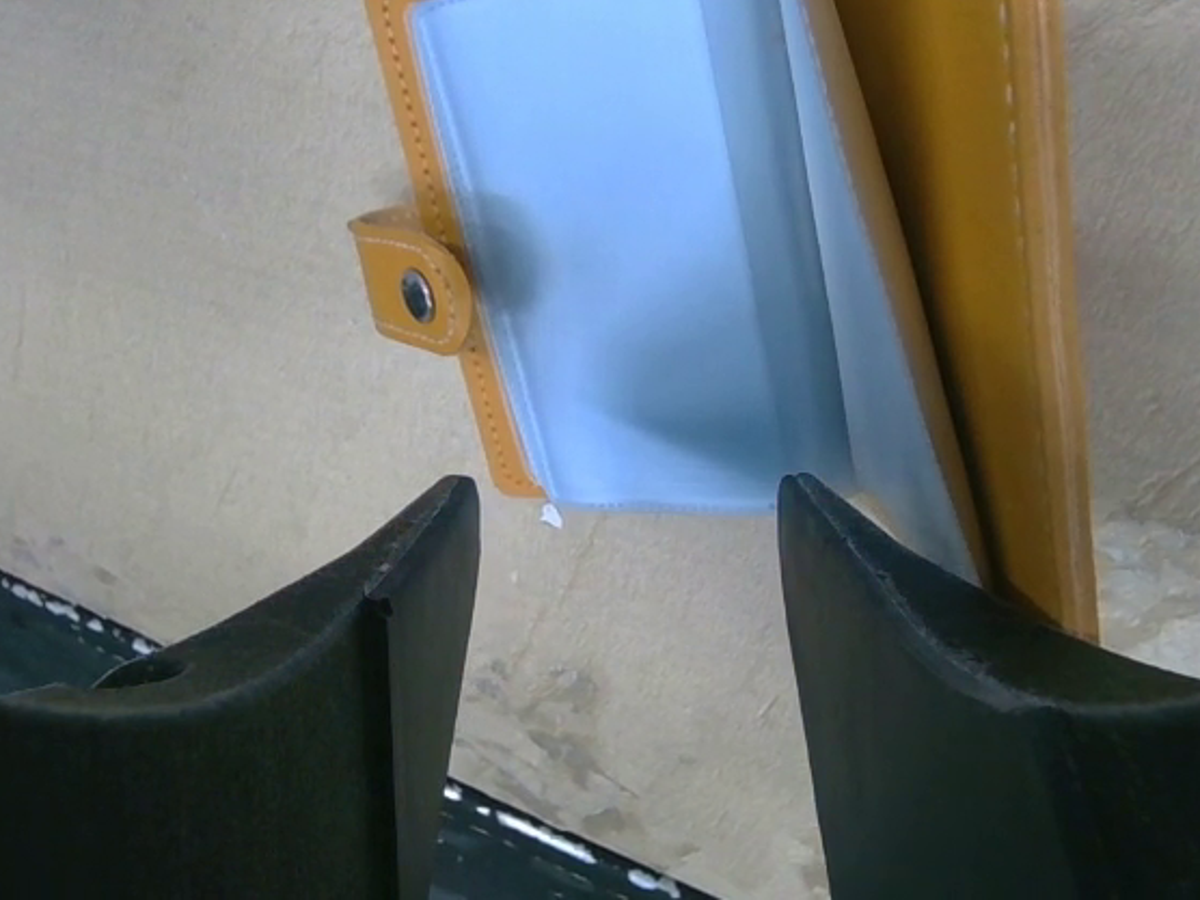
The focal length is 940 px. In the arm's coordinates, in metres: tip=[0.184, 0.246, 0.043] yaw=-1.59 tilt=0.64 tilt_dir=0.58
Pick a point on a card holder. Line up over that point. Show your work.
Card holder: at (678, 326)
Going straight down, the gripper lands at: (681, 433)
Error right in the picture ≈ 0.000 m
Error up in the picture ≈ 0.020 m
Picture right, in the arm's axes = (cos(yaw), sin(yaw)) = (cos(-1.59), sin(-1.59)) = (-0.019, -1.000)
Picture up, in the arm's axes = (-sin(yaw), cos(yaw)) = (1.000, -0.019)
Move = error right * picture right + error up * picture up = 0.000 * (-0.019, -1.000) + 0.020 * (1.000, -0.019) = (0.020, 0.000) m
New position = tip + move = (0.184, 0.246) + (0.020, 0.000) = (0.204, 0.246) m
Length of the move = sqrt(0.020^2 + 0.000^2) = 0.02000 m
Lined up before the move (within 0.02 m)? 0.02000 >= 0.02, so no
